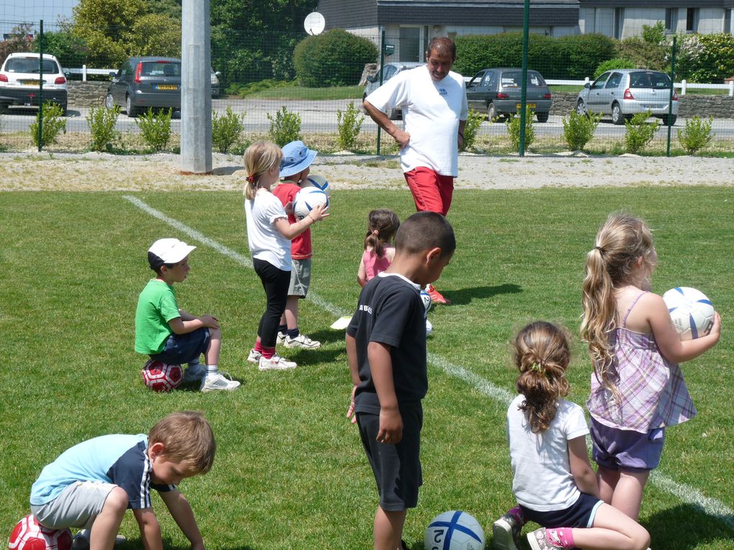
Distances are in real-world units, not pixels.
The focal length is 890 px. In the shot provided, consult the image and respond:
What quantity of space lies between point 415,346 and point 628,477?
3.55ft

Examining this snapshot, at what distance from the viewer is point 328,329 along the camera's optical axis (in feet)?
23.7

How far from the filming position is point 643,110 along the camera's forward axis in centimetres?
2616

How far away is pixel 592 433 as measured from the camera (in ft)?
12.4

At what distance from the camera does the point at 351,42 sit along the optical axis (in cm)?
3703

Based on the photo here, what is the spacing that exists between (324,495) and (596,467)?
1399mm

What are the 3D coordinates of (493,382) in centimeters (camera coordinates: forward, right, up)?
(579, 82, -70)

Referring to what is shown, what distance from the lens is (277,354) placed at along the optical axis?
6465mm

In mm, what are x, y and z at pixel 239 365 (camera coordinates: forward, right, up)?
(6230, -886, -632)

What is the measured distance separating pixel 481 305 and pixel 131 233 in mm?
5009

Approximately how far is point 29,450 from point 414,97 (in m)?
4.88

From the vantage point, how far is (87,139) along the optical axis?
2055 cm

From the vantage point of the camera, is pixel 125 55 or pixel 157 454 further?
pixel 125 55

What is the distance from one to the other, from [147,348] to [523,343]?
2819 mm

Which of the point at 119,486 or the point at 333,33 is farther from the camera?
the point at 333,33

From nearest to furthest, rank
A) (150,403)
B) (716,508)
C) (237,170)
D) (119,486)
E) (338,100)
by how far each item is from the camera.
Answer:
(119,486) → (716,508) → (150,403) → (237,170) → (338,100)

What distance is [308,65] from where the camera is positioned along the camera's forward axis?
22672mm

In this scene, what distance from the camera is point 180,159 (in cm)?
1798

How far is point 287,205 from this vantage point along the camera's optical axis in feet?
21.0

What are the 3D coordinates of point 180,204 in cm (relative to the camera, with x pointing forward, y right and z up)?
(1344, -280, 106)

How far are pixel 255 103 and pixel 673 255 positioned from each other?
551 inches

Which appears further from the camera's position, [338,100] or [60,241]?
[338,100]

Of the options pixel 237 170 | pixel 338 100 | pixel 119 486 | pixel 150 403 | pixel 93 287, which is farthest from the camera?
pixel 338 100
